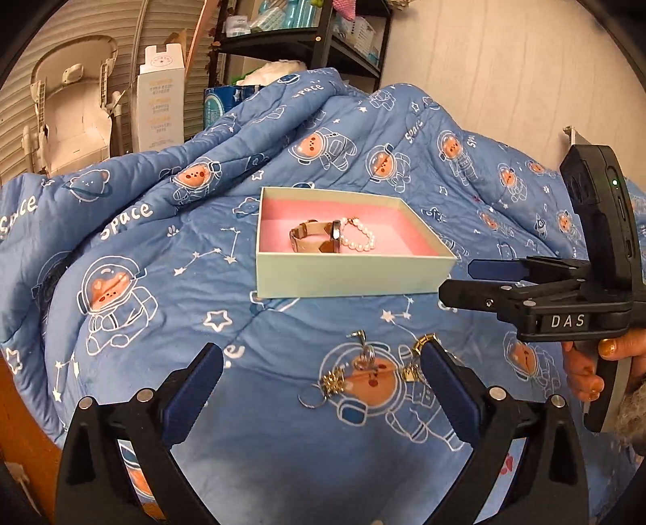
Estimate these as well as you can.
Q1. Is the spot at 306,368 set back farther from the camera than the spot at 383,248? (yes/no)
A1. No.

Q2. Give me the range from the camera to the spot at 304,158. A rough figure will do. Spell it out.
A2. Thirty-eight centimetres.

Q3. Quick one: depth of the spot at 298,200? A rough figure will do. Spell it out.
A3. Thirty-two centimetres.

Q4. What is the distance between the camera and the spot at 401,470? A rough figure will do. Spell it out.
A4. Eleven centimetres.

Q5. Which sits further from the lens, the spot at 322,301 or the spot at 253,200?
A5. The spot at 253,200.

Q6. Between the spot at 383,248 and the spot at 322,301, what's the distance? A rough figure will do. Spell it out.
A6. Fourteen centimetres.

